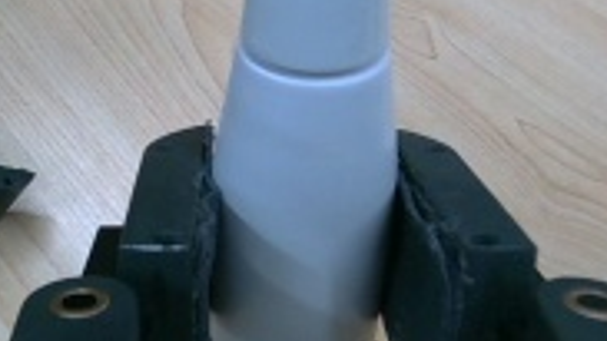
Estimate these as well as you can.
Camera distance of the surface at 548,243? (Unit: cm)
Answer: About 23.3 cm
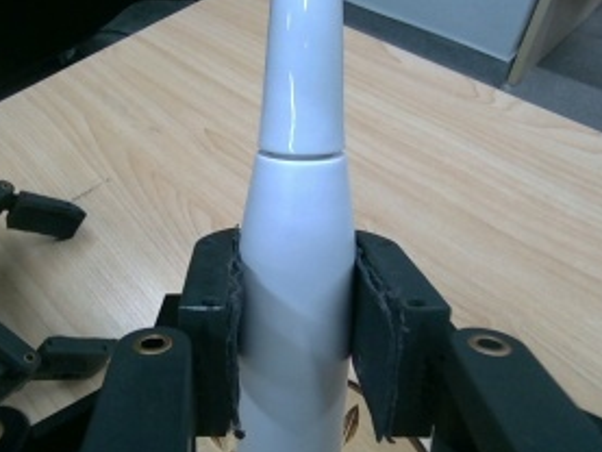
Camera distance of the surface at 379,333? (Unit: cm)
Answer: About 8.2 cm
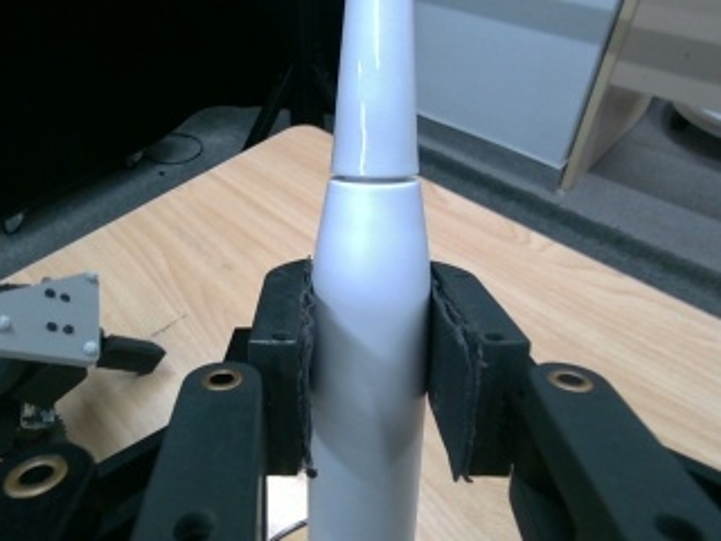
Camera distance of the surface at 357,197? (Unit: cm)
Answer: About 8.7 cm
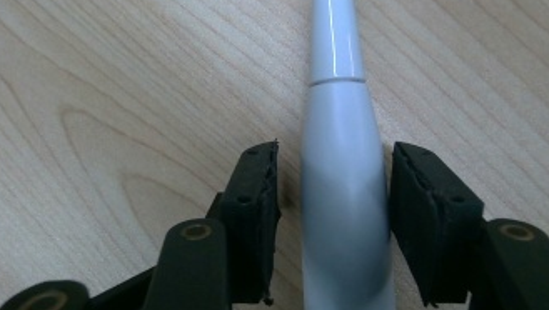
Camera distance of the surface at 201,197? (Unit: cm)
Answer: About 11.6 cm
